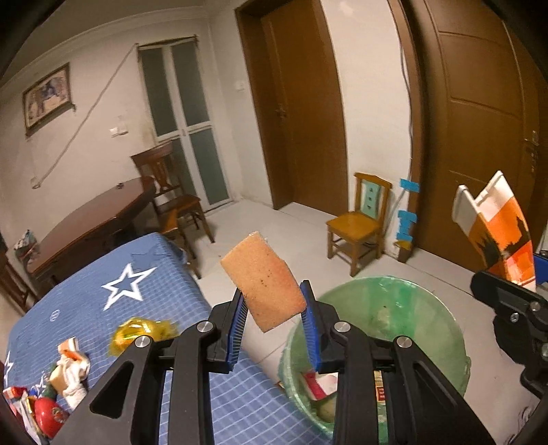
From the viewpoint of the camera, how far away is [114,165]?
140.4 cm

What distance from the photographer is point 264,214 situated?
77.58 inches

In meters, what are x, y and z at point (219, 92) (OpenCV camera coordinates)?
(-0.555, -1.454, 1.766)

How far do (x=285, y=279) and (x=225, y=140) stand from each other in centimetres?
222.4

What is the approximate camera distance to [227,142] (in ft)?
6.691

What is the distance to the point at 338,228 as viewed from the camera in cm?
112.0

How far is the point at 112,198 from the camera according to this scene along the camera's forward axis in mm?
1030

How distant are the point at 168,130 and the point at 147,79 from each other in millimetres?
609

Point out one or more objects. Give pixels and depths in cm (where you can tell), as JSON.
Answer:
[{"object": "orange sponge", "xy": [263, 281], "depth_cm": 10.0}, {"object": "table", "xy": [85, 301]}, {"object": "bin", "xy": [442, 329], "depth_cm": 18.9}, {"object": "small chair", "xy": [360, 225], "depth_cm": 110.4}]

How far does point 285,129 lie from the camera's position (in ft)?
5.425

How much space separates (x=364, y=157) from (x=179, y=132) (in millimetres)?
1689

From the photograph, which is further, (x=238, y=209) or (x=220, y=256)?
(x=238, y=209)

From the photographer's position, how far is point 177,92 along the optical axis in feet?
5.108

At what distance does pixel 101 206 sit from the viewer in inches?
37.19

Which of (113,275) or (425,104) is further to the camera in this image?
(425,104)

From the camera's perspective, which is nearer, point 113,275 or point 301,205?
point 113,275

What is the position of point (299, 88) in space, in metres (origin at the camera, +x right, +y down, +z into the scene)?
(0.196, -1.099, 1.302)

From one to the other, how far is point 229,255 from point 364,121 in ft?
3.738
